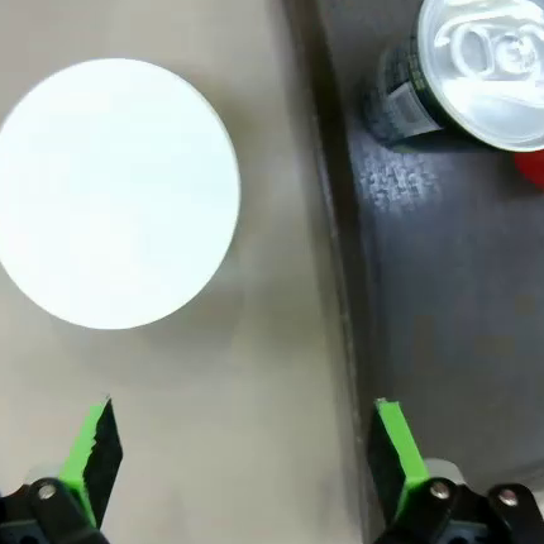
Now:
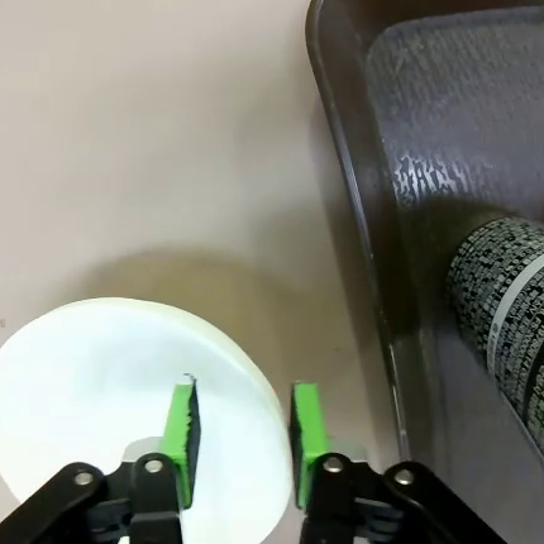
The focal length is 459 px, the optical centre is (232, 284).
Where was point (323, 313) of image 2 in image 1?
[266, 119]
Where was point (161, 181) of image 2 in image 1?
[152, 21]
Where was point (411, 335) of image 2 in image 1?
[337, 140]
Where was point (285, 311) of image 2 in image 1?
[237, 117]
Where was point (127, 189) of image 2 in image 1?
[126, 26]
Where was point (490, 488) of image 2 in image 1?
[422, 310]
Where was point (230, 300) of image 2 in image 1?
hidden
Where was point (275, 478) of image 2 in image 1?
[219, 207]
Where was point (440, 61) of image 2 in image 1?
out of view
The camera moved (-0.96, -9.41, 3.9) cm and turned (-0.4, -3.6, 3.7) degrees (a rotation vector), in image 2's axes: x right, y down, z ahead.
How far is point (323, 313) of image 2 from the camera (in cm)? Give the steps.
Same point in image 1: (266, 119)
Lens distortion: too large to triangulate
Estimated depth ~ 17.3 cm
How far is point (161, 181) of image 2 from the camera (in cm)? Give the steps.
Same point in image 1: (152, 21)
Lens distortion: too large to triangulate
Estimated depth ~ 16.7 cm
